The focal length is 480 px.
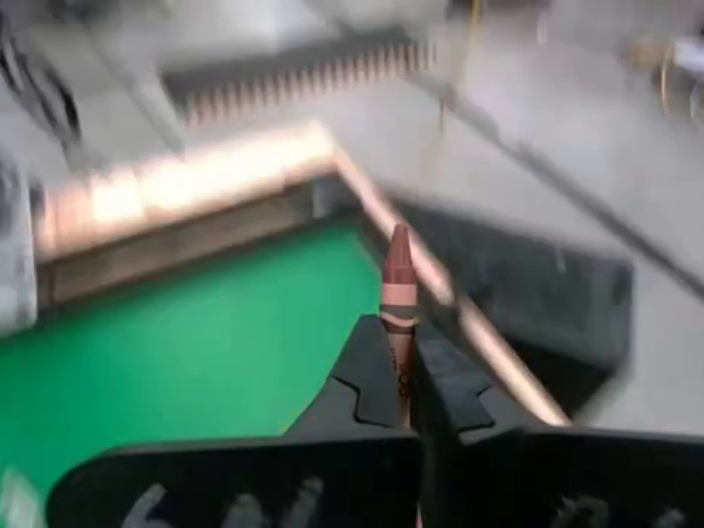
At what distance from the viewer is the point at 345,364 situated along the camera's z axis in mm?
83

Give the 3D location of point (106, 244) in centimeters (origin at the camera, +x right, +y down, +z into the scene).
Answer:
(-20.9, -1.7, 40.4)

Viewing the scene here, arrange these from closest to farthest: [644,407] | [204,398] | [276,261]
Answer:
1. [204,398]
2. [276,261]
3. [644,407]

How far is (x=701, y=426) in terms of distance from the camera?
1.179m

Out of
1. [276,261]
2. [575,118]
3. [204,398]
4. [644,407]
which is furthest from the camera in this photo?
[575,118]

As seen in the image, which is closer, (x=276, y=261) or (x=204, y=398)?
(x=204, y=398)

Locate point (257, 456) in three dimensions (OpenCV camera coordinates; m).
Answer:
(-0.007, 0.015, 0.036)

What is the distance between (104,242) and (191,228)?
72 mm

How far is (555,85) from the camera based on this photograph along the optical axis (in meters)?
2.335

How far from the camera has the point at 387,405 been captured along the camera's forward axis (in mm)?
69

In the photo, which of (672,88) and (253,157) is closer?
(253,157)

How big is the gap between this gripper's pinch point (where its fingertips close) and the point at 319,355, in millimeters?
264

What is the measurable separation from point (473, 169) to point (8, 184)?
1.640m

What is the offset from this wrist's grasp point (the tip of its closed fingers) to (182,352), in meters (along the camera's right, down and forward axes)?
(-0.140, 0.049, 0.252)

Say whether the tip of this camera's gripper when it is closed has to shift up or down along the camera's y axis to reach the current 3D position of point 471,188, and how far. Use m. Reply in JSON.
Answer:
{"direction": "up", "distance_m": 0.297}

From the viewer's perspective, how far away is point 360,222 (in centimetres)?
44.5

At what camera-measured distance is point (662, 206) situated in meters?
1.727

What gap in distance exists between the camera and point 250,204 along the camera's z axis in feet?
1.472

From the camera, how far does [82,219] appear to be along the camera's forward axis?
420 mm

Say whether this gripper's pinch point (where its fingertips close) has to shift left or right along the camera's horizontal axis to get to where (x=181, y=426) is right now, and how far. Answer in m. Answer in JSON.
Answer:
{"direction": "left", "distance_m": 0.129}

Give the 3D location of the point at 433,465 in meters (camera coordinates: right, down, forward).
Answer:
(0.013, 0.032, 0.074)

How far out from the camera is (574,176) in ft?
6.010

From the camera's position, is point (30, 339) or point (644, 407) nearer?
point (30, 339)

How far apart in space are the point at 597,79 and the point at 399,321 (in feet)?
9.081

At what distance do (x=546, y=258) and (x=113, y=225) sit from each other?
62.8 cm

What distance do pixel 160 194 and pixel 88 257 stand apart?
0.292 ft

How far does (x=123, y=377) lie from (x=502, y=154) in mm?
1812
